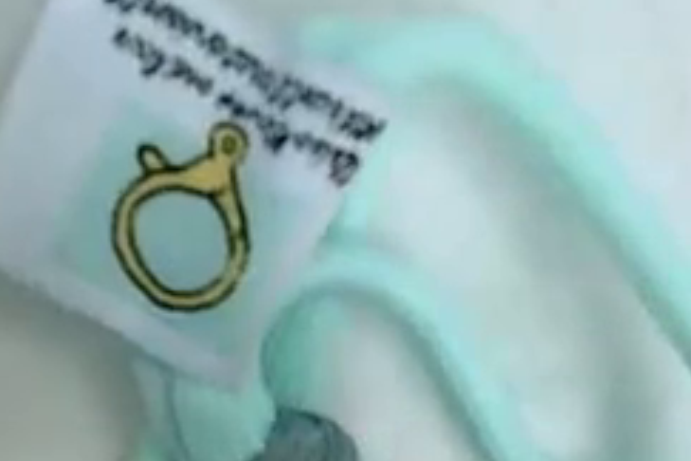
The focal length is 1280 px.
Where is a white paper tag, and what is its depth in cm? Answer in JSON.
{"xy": [169, 163], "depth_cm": 11.9}
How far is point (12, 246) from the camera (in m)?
0.122
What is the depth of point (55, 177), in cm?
12.0
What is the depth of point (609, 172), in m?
0.118
